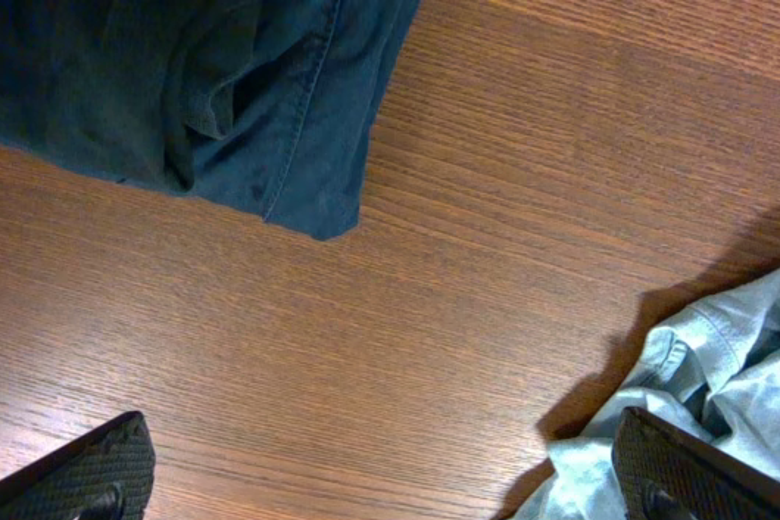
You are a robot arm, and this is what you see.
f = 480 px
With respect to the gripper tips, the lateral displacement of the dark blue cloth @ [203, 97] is 5.8 cm left.
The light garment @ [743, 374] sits 22.7 cm from the gripper's fingertips.
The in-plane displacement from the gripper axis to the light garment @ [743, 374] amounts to 17.7 cm right and 7.9 cm down.
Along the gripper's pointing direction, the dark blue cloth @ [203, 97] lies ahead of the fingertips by 9.1 cm.
